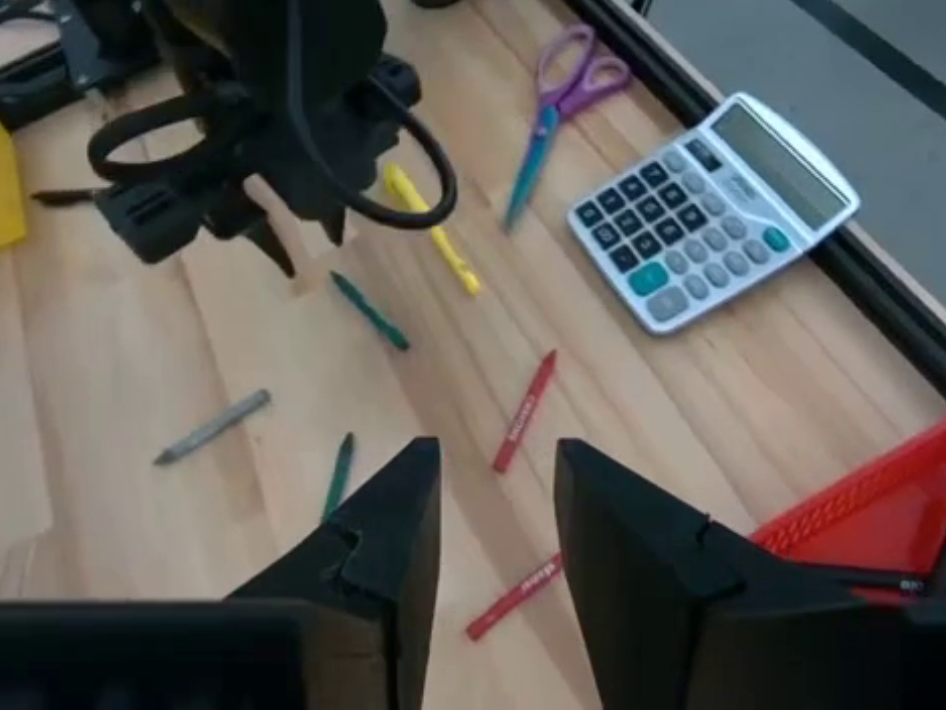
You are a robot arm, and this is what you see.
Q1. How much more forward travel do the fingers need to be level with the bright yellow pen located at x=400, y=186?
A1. Measured along the approach axis, the fingertips are short of the bright yellow pen located at x=400, y=186 by 416 mm.

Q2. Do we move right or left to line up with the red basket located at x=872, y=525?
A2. With the gripper as reference, the red basket located at x=872, y=525 sits to the right.

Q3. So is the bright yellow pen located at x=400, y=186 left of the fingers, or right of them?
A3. Aligning the TCP with the bright yellow pen located at x=400, y=186 requires a shift to the left.

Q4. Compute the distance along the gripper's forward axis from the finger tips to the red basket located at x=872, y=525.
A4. The approach depth from the fingertips to the red basket located at x=872, y=525 is about 197 mm.

